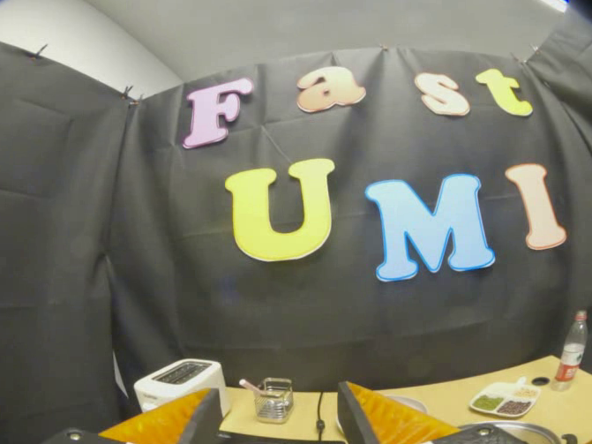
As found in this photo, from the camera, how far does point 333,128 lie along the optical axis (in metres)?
0.902

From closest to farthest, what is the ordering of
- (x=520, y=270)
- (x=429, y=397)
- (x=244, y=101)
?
(x=429, y=397) < (x=520, y=270) < (x=244, y=101)

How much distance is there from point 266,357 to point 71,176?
102.7 centimetres

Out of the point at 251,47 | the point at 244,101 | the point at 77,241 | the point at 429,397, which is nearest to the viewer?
the point at 429,397

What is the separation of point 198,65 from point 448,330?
2944mm

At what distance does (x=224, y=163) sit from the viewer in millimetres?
940

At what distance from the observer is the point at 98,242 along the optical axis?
2.866 feet

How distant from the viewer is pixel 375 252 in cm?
78.3

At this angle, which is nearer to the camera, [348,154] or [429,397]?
[429,397]

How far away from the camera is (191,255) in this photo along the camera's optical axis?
0.875 meters

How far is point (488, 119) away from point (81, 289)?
5.328 feet

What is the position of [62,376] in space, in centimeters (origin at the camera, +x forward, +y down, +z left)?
(52.2, 53.4, 74.1)

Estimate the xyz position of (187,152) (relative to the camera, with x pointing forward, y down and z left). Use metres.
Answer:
(0.989, -0.309, 0.407)

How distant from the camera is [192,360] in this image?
622mm

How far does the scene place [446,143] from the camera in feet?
2.688

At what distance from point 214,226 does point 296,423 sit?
70.2 centimetres

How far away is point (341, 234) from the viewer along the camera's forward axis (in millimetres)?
808

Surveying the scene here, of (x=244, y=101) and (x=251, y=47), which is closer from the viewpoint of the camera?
(x=244, y=101)

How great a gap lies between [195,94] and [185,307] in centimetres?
101.8

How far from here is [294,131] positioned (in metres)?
0.927

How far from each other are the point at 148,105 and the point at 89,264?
0.898 meters

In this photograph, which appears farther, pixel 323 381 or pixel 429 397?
pixel 323 381

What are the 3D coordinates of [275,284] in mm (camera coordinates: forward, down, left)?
(812, 210, 59)
